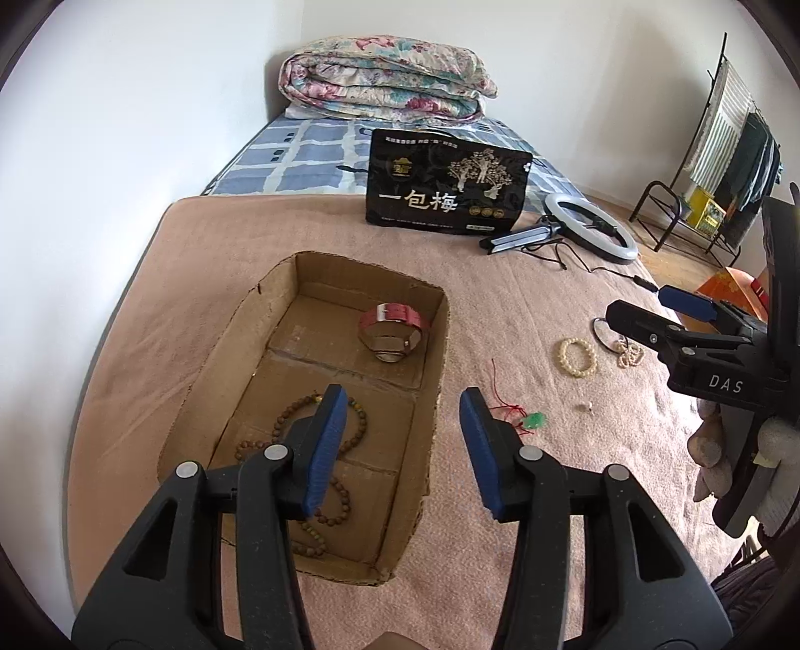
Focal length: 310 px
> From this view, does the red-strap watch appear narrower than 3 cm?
No.
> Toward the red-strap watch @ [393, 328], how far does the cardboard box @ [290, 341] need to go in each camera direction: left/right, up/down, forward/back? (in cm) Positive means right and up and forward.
[10.3, 1.5, -2.2]
